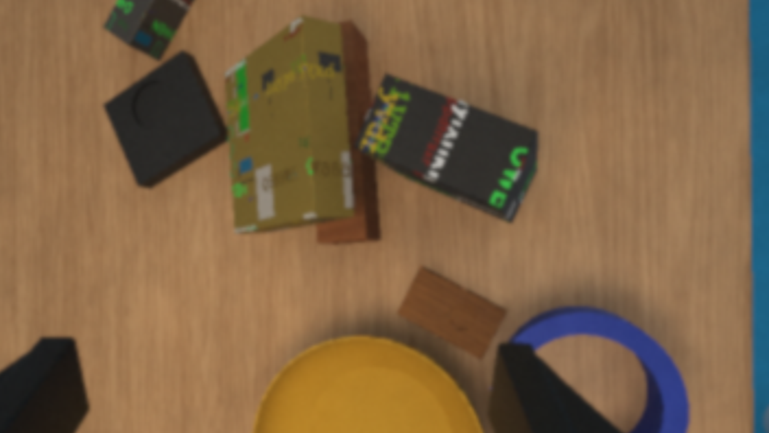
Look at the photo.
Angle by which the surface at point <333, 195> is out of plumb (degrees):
37
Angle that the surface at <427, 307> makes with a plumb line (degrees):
90
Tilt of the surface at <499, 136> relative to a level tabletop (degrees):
0
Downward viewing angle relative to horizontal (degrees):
75
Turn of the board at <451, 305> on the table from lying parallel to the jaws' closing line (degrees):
26
